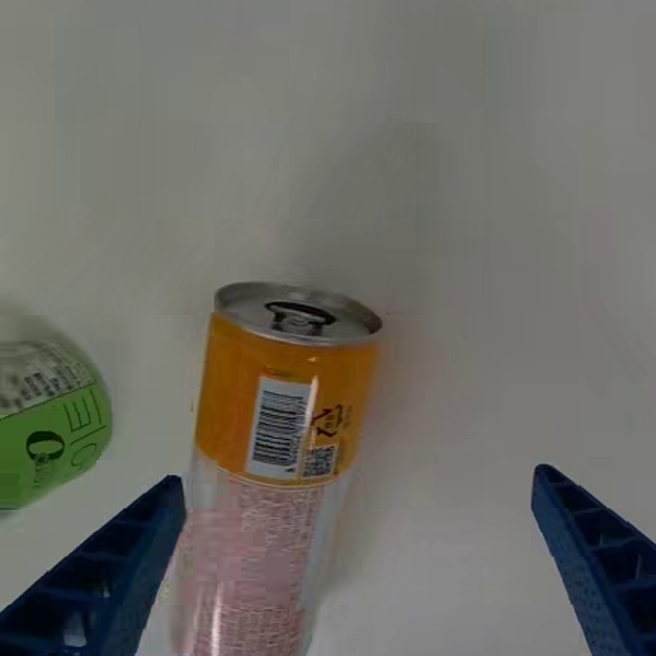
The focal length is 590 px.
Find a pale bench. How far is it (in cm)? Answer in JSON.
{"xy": [499, 136], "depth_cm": 17.6}
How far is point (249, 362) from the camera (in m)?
0.16
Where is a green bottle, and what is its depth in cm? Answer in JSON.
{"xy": [42, 424], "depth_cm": 21.7}
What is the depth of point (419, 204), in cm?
18.8
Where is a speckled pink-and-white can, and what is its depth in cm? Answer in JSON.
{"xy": [272, 496], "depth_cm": 16.9}
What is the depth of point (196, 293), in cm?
22.4
